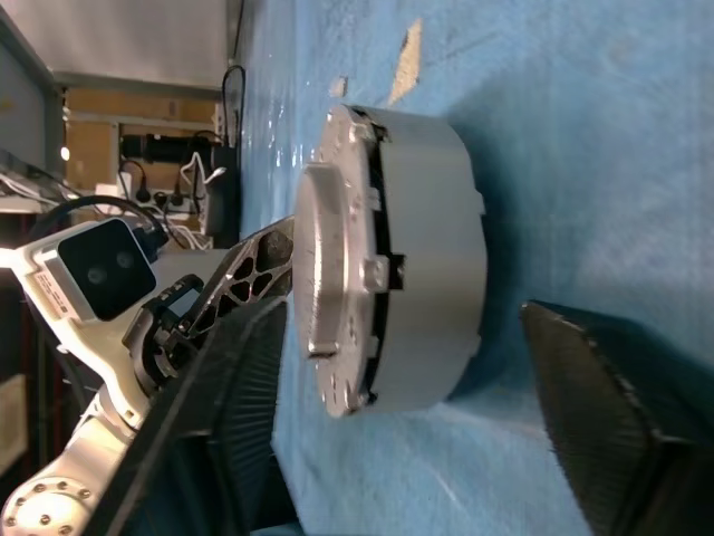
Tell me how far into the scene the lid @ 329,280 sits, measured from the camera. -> Roughly 0.099 metres
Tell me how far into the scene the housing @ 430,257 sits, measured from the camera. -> Roughly 0.096 metres
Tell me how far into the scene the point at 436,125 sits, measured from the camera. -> Roughly 0.110 metres
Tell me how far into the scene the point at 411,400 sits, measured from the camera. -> Roughly 0.107 metres
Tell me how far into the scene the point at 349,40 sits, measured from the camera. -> Roughly 0.223 metres
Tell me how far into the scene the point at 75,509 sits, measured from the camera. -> Roughly 0.225 metres
